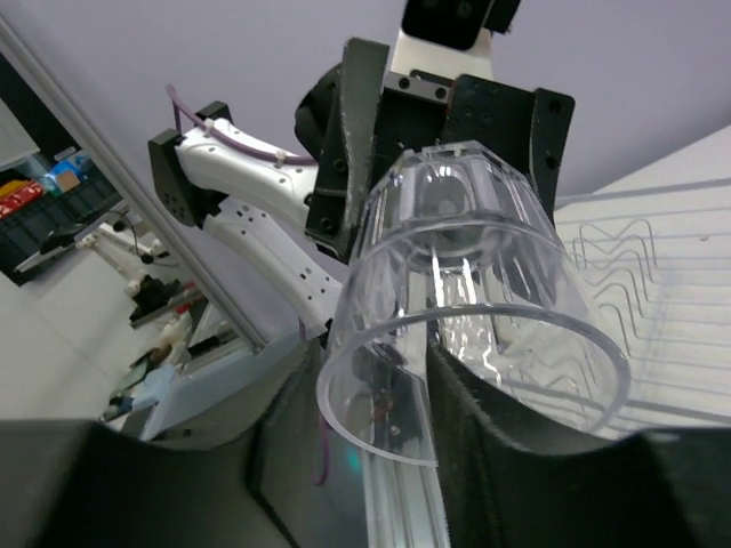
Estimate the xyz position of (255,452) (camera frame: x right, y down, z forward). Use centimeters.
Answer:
(-1.7, 2.4, 6.2)

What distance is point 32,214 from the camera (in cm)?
269.1

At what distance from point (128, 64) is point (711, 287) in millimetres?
842

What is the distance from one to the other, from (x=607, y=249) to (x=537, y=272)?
24.19 inches

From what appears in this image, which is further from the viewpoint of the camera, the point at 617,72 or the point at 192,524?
the point at 617,72

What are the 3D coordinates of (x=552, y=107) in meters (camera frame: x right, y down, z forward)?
(0.089, -0.087, 0.223)

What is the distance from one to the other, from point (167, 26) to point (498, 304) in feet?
2.430

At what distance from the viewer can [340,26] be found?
667 millimetres

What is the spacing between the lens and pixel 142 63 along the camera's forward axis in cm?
66.8

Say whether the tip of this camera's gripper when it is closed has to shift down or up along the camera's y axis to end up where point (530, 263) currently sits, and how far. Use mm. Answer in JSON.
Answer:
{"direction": "up", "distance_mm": 23}

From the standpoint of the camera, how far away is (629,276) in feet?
1.926

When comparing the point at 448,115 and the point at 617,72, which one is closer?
the point at 448,115

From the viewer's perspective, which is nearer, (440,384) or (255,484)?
(255,484)

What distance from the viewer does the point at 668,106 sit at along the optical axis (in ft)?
2.503

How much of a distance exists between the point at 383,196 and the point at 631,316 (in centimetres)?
49.0

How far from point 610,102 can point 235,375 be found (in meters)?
0.829

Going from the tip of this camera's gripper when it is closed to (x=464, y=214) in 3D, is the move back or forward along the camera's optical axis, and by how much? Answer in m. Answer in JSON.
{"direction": "back", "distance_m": 0.021}

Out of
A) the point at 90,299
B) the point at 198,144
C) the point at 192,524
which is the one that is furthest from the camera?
the point at 90,299

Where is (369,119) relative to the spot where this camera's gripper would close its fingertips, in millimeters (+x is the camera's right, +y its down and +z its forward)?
(-1, -90, 50)

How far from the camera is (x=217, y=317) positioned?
1224mm

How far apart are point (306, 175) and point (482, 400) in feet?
1.118

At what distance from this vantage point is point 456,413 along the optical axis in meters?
0.093

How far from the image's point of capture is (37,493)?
30 millimetres

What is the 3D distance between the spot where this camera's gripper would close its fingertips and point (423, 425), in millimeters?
35

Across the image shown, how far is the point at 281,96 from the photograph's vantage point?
27.76 inches

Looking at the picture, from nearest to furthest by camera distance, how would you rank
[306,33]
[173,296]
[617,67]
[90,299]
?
1. [306,33]
2. [617,67]
3. [173,296]
4. [90,299]

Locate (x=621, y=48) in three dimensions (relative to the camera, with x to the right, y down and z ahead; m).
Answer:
(0.396, -0.372, 0.710)
